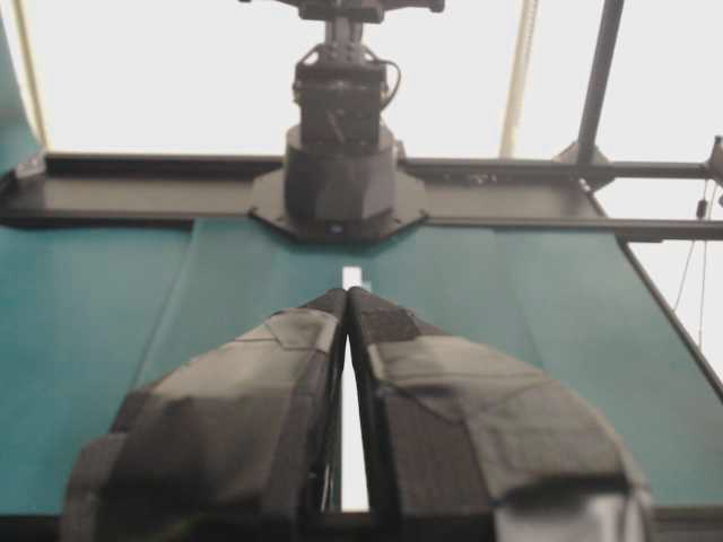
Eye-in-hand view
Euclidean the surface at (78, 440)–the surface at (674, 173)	730 millimetres
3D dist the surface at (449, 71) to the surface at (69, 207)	667 millimetres
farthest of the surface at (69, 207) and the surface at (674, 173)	the surface at (674, 173)
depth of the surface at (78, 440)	443 millimetres
